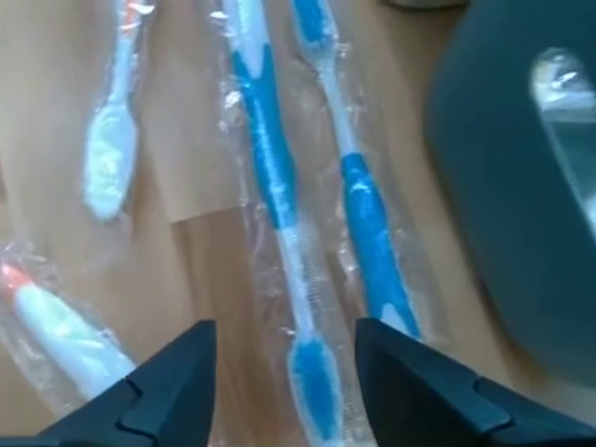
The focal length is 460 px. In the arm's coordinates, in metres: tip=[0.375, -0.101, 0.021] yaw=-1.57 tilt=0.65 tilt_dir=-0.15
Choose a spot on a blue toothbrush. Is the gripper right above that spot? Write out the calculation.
Blue toothbrush: pixel (317, 33)
Going straight down, the gripper lands at: (275, 346)
Offset right in the image ≈ 0.015 m
Offset up in the image ≈ 0.107 m
Image right, in the arm's axes = (cos(yaw), sin(yaw)) = (cos(-1.57), sin(-1.57)) = (0.001, -1.000)
Image up, in the arm's axes = (-sin(yaw), cos(yaw)) = (1.000, 0.001)
Move = offset right × image right + offset up × image up = 0.015 × (0.001, -1.000) + 0.107 × (1.000, 0.001) = (0.107, -0.015) m
Target = tip + move = (0.375, -0.101) + (0.107, -0.015) = (0.482, -0.116) m
Distance to move = √(0.107² + (-0.015)²) = 0.108 m
Lined up (within 0.02 m)? 0.108 ≥ 0.02, so no
